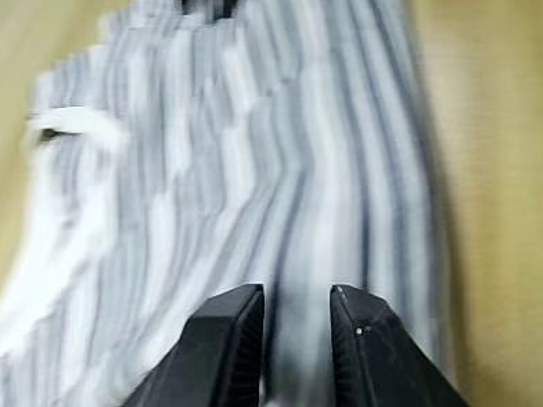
**How far into the scene is the spot at (x=279, y=303), counting from the camera?**
about 10.8cm

**the depth at the spot at (x=524, y=338)?**
about 10.1cm

**Depth estimate for the spot at (x=229, y=105), please.**
about 20.3cm

**For the spot at (x=238, y=3) and the spot at (x=290, y=308), how much farther from the camera is the first?**
about 12.7cm

**Of the spot at (x=244, y=147) and the spot at (x=346, y=328), which lies nearer to the camera?**
the spot at (x=346, y=328)

**What's the as-the-crow-flies distance from the spot at (x=244, y=147) to the spot at (x=238, y=3)?**
about 9.9cm

**I'm wondering how far the spot at (x=290, y=308) is from the spot at (x=279, y=303).**
about 0.4cm

